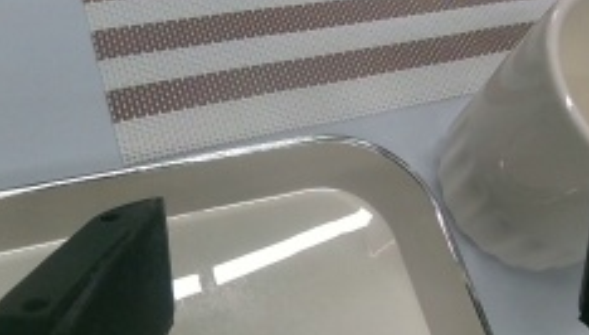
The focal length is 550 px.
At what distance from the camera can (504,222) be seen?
153 millimetres

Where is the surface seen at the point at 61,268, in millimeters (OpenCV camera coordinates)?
(-31, 13, 73)

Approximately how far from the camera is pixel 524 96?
130mm

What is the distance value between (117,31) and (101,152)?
0.043 metres

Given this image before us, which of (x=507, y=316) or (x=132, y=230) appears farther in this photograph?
(x=507, y=316)

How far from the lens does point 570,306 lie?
171 millimetres

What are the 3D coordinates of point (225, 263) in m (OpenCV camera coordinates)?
(-0.019, 0.027, 0.153)

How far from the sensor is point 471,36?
0.693 ft

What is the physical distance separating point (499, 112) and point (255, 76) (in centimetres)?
8.1

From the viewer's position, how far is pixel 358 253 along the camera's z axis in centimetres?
16.1

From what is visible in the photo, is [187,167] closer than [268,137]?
Yes

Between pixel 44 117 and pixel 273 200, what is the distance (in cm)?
7.1

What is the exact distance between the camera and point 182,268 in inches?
5.94

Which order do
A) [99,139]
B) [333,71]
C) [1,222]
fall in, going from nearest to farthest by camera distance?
[1,222] < [99,139] < [333,71]

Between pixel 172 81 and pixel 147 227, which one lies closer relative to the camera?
pixel 147 227

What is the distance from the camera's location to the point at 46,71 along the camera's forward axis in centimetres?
17.1

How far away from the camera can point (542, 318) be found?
0.168m

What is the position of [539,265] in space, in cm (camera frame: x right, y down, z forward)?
(7.6, 3.0, 16.3)

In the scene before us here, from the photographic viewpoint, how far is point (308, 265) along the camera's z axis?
0.157 m

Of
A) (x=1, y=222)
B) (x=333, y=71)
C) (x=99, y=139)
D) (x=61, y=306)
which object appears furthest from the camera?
(x=333, y=71)

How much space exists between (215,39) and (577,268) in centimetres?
14.5

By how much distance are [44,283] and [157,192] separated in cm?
7.6

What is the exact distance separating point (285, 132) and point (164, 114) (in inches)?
1.49
